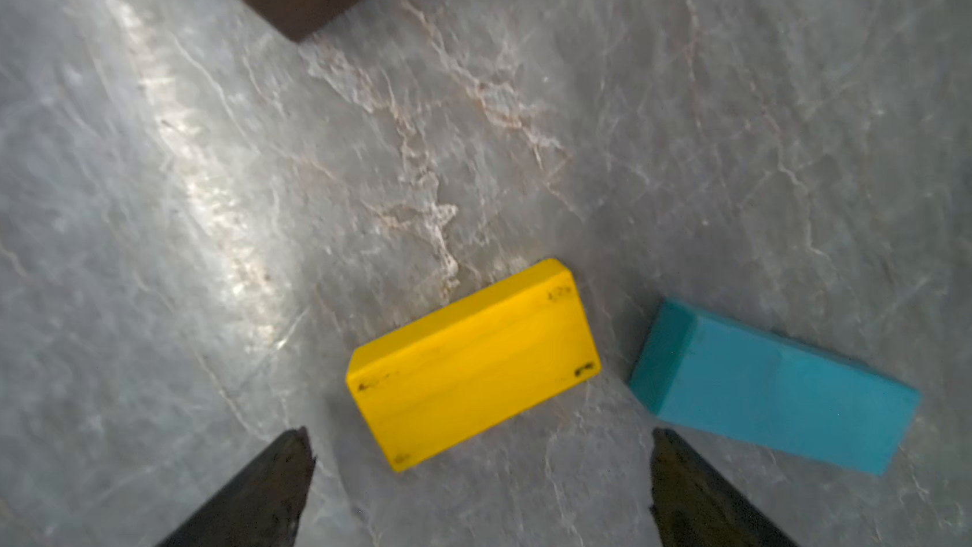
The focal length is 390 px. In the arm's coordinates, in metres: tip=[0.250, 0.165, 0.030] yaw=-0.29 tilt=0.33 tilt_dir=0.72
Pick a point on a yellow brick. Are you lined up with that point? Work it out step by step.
Yellow brick: pixel (471, 365)
Going straight down, the gripper lands at: (469, 445)
Gap right in the image ≈ 0.000 m
Gap up in the image ≈ 0.021 m
Image right, in the arm's axes = (cos(yaw), sin(yaw)) = (cos(-0.29), sin(-0.29)) = (0.958, -0.286)
Image up, in the arm's axes = (-sin(yaw), cos(yaw)) = (0.286, 0.958)
Move = gap right × image right + gap up × image up = 0.000 × (0.958, -0.286) + 0.021 × (0.286, 0.958) = (0.006, 0.020) m
New position = tip + move = (0.250, 0.165) + (0.006, 0.020) = (0.256, 0.185) m
Distance to move = √(0.006² + 0.020²) = 0.021 m
Lined up (within 0.02 m)? 0.021 ≥ 0.02, so no
